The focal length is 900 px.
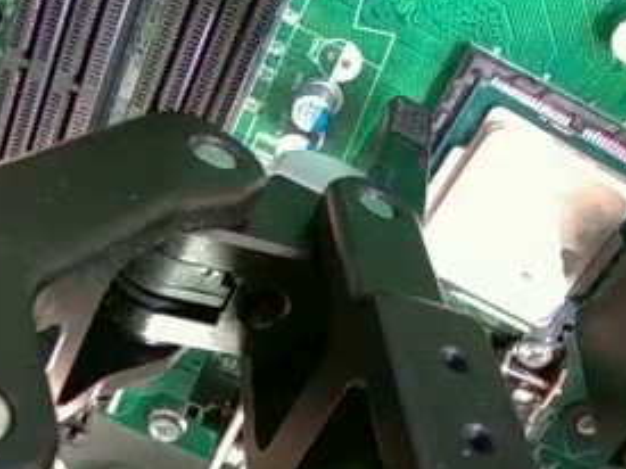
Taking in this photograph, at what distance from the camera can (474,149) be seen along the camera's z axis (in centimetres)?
14.7

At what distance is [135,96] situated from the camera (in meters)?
0.154

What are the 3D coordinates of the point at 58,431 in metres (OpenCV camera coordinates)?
(-0.018, 0.014, 0.068)

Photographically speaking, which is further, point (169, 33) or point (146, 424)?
point (146, 424)

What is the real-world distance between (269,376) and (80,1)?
69 millimetres

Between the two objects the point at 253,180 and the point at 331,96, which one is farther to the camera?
the point at 331,96

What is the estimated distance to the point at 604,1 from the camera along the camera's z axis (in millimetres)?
136

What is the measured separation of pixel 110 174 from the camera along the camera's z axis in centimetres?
9.9

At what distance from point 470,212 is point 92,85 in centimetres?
6.4

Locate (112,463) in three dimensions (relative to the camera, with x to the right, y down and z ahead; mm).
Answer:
(-46, 53, 217)

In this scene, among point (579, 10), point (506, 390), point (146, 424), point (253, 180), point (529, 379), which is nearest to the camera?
point (506, 390)

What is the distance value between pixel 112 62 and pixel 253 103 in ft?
0.075

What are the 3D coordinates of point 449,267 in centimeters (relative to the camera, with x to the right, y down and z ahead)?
(2.4, 0.6, 15.8)

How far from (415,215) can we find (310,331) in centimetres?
2.0

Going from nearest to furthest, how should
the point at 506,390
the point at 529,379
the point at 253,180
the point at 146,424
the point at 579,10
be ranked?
the point at 506,390, the point at 253,180, the point at 579,10, the point at 529,379, the point at 146,424

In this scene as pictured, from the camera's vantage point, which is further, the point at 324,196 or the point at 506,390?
the point at 324,196

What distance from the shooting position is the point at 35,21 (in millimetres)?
150

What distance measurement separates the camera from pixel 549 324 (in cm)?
16.2

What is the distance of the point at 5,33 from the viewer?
15.6cm

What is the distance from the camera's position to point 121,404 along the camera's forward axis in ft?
0.638

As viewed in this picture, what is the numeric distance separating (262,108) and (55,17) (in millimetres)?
34

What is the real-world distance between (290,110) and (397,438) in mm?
86

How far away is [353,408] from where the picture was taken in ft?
0.301
